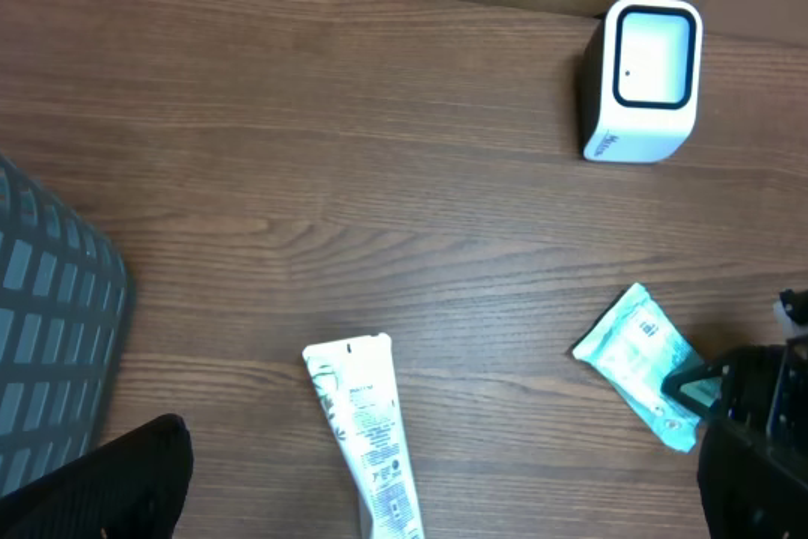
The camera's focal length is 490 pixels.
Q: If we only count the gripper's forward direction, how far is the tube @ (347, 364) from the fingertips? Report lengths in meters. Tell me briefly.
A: Around 0.242 m to go.
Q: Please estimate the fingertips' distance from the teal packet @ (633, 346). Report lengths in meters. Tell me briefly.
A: 0.376 m in a straight line.
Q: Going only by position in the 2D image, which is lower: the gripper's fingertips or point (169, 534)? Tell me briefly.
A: Point (169, 534) is lower in the 2D image.
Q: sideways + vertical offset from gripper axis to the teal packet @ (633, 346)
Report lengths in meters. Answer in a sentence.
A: In the tool frame, pointing the fingers straight at the teal packet @ (633, 346) calls for a shift of 0.172 m right and 0.176 m down.
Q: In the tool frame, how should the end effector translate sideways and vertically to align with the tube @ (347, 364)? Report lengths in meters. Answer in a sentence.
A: To line the gripper up with the tube @ (347, 364) in its own frame, it should move 0.071 m left and 0.163 m down.
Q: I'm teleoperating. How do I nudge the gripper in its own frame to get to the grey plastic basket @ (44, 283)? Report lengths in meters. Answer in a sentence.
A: The gripper should go 0.218 m left, 0.051 m down and 0.165 m forward.
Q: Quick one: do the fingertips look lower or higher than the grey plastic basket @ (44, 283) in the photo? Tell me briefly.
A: The fingertips are lower in the photo.
